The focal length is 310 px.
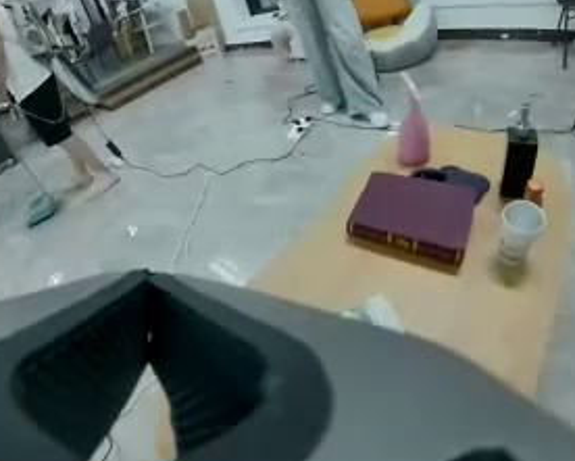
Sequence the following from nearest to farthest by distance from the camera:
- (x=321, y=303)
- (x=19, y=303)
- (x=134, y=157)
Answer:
(x=19, y=303)
(x=321, y=303)
(x=134, y=157)

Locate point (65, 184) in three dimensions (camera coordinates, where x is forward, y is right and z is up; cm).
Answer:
(204.3, -169.0, 27.5)

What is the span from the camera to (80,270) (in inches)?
54.70

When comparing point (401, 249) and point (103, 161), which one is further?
point (103, 161)

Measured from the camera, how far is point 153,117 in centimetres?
268.6

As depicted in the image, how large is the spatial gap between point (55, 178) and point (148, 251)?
153.8 centimetres

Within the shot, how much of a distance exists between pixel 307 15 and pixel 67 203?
6.582 ft

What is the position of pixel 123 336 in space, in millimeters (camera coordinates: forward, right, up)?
(96, -49, -38)

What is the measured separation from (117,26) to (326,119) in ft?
12.550

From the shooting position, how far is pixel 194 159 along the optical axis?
1.960 m

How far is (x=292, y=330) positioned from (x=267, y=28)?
13.530 ft

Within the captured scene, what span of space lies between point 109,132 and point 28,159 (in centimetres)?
108.5

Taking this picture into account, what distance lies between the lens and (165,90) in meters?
3.206

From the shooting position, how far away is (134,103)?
124.14 inches

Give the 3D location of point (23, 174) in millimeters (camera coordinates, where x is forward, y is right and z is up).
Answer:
(2319, -2493, 405)

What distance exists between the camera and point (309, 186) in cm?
159.3

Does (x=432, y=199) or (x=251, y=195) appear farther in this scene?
(x=251, y=195)

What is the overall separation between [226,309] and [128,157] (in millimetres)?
2461

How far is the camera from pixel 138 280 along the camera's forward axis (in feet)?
0.336

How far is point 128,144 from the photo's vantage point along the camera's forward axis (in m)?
2.339

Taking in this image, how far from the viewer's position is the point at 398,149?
0.834 meters

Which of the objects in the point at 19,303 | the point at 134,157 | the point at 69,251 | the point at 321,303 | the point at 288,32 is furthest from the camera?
the point at 288,32
